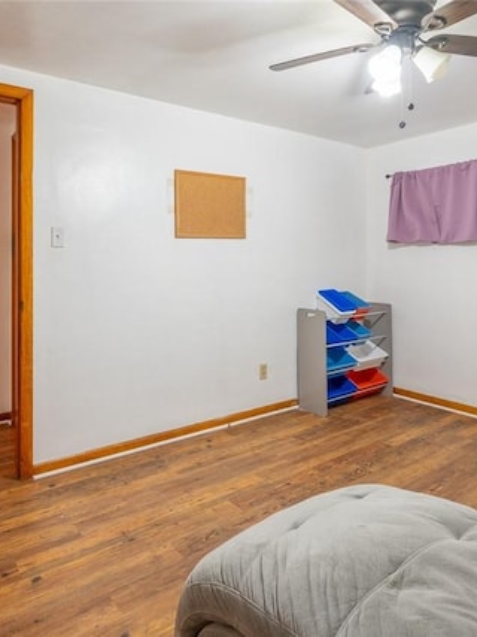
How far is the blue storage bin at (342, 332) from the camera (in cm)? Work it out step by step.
Edges: (325, 337), (358, 337)
Physical span ≈ 25.2 cm
Apparent span = 358 - 325 = 33 px
Focal length ≈ 470 px
Depth = focal length · physical span / apparent span = 470 · 25.2 / 33 = 358.9 cm
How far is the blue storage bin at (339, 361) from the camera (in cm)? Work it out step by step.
Edges: (326, 362), (356, 362)
Physical span ≈ 23.6 cm
Apparent span = 356 - 326 = 30 px
Depth = focal length · physical span / apparent span = 470 · 23.6 / 30 = 369.7 cm
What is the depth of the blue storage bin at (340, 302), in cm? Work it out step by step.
Edges: (324, 289), (353, 312)
Physical span ≈ 30.4 cm
Apparent span = √((353 - 324)² + (312 - 289)²) = 37 px
Depth = focal length · physical span / apparent span = 470 · 30.4 / 37 = 386.2 cm
